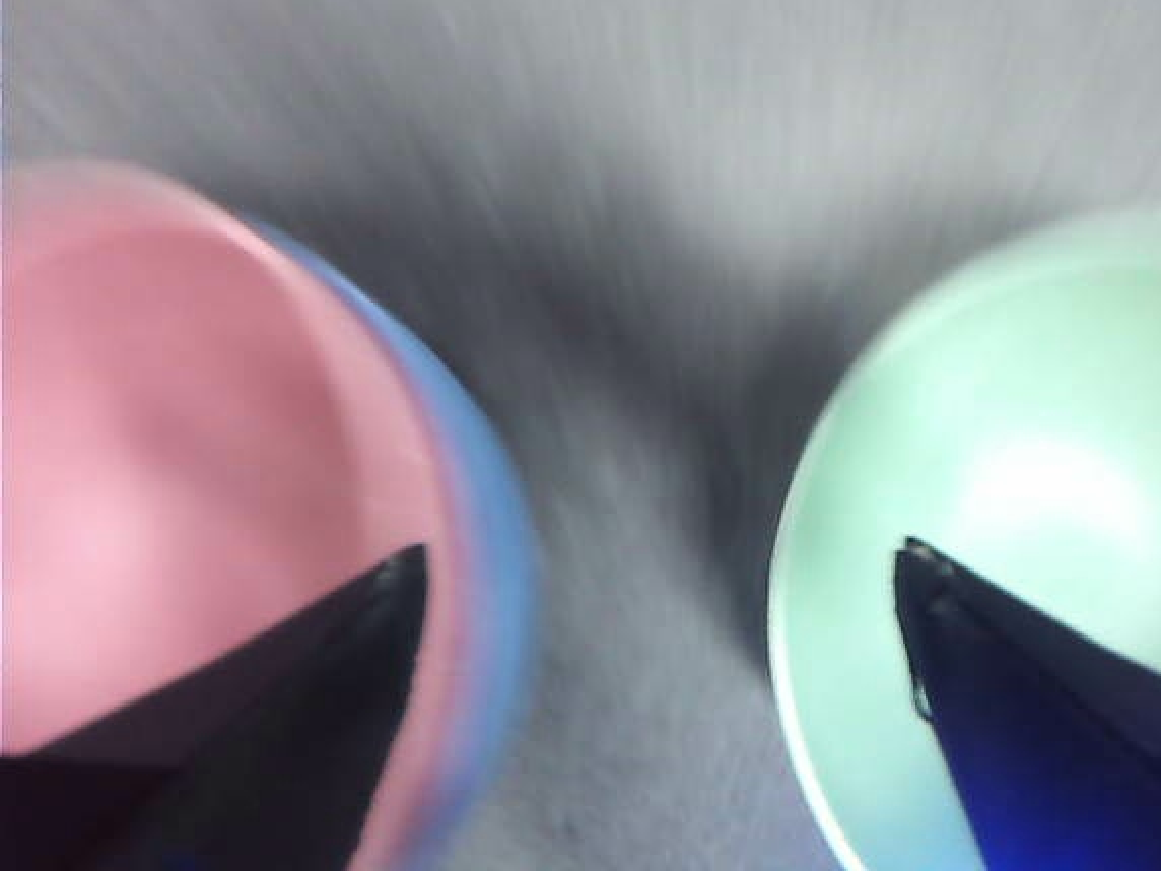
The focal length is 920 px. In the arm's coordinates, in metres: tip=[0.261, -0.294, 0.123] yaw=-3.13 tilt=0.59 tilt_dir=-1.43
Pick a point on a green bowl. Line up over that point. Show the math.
Green bowl: pixel (1054, 484)
Where the gripper would land: (704, 583)
Offset right in the picture ≈ 0.091 m
Offset up in the picture ≈ 0.024 m
Picture right, in the arm's axes = (cos(yaw), sin(yaw)) = (cos(-3.13), sin(-3.13)) = (-1.000, -0.012)
Picture up, in the arm's axes = (-sin(yaw), cos(yaw)) = (0.012, -1.000)
Move = offset right × picture right + offset up × picture up = 0.091 × (-1.000, -0.012) + 0.024 × (0.012, -1.000) = (-0.091, -0.025) m
Target = tip + move = (0.261, -0.294) + (-0.091, -0.025) = (0.170, -0.319) m
Length of the move = √((-0.091)² + (-0.025)²) = 0.094 m
Lined up already (within 0.02 m)? 0.094 ≥ 0.02, so no
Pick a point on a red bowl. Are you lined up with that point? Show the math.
Red bowl: pixel (183, 484)
Where the gripper would land: (704, 583)
Offset right in the picture ≈ -0.130 m
Offset up in the picture ≈ 0.026 m
Picture right, in the arm's axes = (cos(yaw), sin(yaw)) = (cos(-3.13), sin(-3.13)) = (-1.000, -0.012)
Picture up, in the arm's axes = (-sin(yaw), cos(yaw)) = (0.012, -1.000)
Move = offset right × picture right + offset up × picture up = -0.130 × (-1.000, -0.012) + 0.026 × (0.012, -1.000) = (0.130, -0.024) m
Target = tip + move = (0.261, -0.294) + (0.130, -0.024) = (0.391, -0.318) m
Length of the move = √(0.130² + (-0.024)²) = 0.132 m
Lined up (within 0.02 m)? 0.132 ≥ 0.02, so no
